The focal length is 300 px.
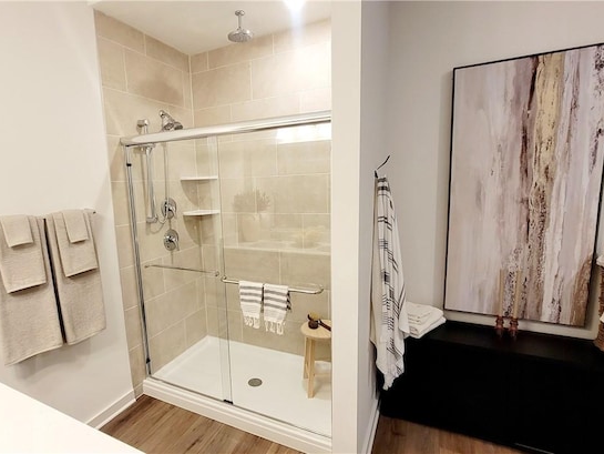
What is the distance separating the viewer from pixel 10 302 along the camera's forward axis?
139 cm

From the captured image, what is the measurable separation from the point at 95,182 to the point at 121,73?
2.28 feet

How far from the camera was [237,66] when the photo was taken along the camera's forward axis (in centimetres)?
225

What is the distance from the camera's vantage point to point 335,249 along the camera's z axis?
1274 millimetres

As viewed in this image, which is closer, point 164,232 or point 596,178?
point 596,178

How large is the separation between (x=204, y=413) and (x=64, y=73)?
82.9 inches

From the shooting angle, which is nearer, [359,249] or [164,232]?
[359,249]

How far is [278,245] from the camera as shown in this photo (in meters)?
2.23

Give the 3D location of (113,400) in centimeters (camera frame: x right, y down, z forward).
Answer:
(-119, 110, 194)

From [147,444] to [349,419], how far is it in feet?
3.89

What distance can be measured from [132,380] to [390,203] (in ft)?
6.67

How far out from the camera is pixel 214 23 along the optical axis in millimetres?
1946

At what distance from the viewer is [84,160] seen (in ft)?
5.67

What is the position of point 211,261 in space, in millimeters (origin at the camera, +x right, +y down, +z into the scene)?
(-664, 251, 2228)

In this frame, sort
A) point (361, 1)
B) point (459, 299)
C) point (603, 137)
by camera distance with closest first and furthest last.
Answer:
point (361, 1), point (603, 137), point (459, 299)

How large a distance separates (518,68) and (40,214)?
2.62m

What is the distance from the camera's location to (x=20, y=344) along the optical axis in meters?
1.42

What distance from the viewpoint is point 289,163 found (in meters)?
2.09

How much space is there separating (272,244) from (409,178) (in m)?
1.06

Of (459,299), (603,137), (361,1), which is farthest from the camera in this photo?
(459,299)

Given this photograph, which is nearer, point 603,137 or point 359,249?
point 359,249

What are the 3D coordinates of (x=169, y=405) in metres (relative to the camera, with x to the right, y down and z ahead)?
(-0.88, 1.19, 2.03)

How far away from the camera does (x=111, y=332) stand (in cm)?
193
